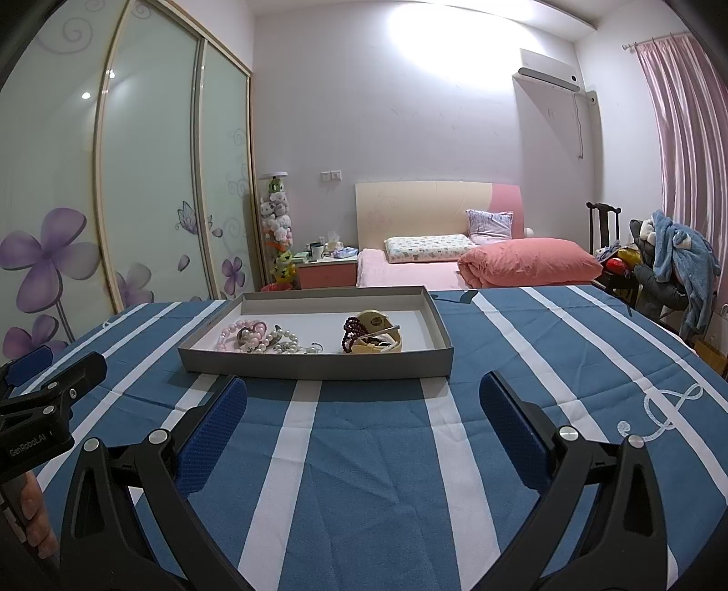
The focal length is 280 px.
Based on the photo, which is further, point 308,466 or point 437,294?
point 437,294

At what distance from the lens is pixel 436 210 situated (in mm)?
2156

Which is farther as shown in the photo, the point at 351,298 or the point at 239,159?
the point at 239,159

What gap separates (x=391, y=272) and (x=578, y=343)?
4.614 ft

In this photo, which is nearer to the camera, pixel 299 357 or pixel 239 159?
pixel 299 357

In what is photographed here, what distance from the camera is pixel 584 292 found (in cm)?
46.7

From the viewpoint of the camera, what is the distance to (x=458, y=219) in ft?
7.099

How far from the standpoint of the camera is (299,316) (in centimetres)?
44.6

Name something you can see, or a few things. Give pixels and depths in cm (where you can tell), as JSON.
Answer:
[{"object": "dark red bead bracelet", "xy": [349, 334]}, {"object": "shallow grey tray", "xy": [314, 363], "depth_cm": 27.5}, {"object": "white pearl bracelet", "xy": [280, 338]}, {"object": "cream watch", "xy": [378, 334], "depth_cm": 31.1}, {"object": "pink bead bracelet", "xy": [234, 334]}]

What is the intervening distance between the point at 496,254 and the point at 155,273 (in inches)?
63.02

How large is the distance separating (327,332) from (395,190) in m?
1.976

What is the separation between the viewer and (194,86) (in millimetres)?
1117

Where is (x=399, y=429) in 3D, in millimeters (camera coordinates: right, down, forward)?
(29, 112, 214)

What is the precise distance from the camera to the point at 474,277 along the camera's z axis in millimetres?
1408

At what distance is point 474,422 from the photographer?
209 millimetres

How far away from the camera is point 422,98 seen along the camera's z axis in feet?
6.258

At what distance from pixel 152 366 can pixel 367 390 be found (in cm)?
30.4

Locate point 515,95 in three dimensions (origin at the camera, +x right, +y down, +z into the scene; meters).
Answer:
(1.401, -1.852, 1.824)
